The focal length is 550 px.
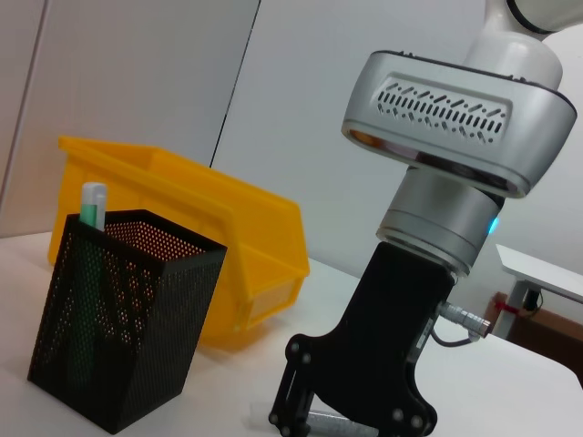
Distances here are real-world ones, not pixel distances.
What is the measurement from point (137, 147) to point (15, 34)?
0.152m

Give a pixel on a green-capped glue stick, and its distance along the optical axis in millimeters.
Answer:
(94, 211), 331 millimeters

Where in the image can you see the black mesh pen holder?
(118,319)

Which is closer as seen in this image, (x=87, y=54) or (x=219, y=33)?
(x=87, y=54)

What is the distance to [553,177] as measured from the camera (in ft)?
8.336

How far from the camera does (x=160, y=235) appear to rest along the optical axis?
0.385 m

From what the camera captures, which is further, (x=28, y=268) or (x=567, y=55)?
(x=567, y=55)

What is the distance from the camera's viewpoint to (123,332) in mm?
317

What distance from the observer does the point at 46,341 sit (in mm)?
336

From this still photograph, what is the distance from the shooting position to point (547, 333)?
2258 millimetres

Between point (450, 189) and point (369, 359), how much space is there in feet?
0.346

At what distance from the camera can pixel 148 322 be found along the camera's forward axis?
312 millimetres

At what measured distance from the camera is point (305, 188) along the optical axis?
0.868m

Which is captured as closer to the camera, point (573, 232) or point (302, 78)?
point (302, 78)

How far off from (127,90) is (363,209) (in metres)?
0.390

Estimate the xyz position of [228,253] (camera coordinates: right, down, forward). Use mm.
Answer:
(-45, 25, 432)

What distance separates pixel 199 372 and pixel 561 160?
2.503 m

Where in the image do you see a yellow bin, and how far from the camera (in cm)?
(239, 264), 43.0 cm

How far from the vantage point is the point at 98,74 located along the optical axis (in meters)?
0.585

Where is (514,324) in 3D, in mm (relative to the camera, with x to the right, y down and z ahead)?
(914, 414, 2237)
